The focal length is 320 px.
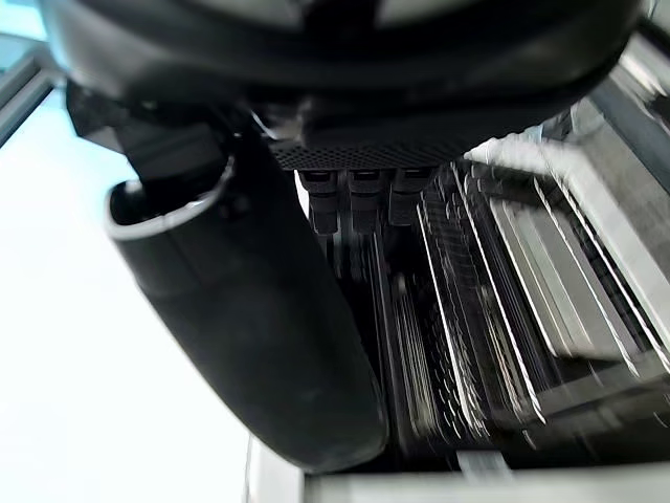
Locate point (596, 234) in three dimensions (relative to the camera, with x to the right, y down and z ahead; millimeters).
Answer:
(496, -39, 608)

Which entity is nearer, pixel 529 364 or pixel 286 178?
pixel 286 178

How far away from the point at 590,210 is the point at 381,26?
0.81 meters

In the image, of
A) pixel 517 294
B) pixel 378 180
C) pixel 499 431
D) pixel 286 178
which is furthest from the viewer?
pixel 517 294

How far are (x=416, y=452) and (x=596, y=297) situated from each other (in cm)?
40.2

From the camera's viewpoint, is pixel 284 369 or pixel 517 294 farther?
pixel 517 294

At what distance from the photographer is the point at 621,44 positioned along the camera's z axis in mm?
49

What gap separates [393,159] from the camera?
0.276 ft

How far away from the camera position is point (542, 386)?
395 millimetres

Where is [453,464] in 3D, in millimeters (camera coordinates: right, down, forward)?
(120, 219, 329)

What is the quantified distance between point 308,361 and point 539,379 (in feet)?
1.47

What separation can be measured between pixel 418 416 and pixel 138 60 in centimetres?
39.2

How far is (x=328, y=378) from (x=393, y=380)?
1.089ft

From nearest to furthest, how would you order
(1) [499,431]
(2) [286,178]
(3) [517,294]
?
(2) [286,178], (1) [499,431], (3) [517,294]

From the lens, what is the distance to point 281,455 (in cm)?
7.8

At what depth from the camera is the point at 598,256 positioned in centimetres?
56.8

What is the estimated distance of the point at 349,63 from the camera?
4.4cm

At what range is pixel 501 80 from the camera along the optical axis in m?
0.05

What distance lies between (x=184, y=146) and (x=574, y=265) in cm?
64.6

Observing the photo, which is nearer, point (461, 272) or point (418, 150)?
point (418, 150)

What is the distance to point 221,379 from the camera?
0.06 metres

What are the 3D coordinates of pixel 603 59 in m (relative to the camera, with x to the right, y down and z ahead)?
(0.042, -0.031, 0.049)

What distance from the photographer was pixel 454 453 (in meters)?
0.34
